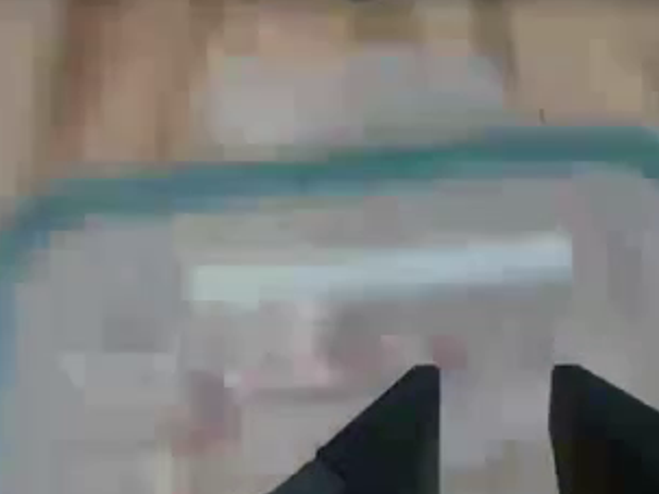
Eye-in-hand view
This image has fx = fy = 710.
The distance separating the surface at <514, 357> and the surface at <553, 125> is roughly 12.6 cm.
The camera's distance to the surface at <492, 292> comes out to 27.8 cm.
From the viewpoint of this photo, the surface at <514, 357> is 25.8 cm away.
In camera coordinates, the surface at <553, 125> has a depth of 32.6 cm.
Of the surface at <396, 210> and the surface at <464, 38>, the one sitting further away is the surface at <464, 38>.
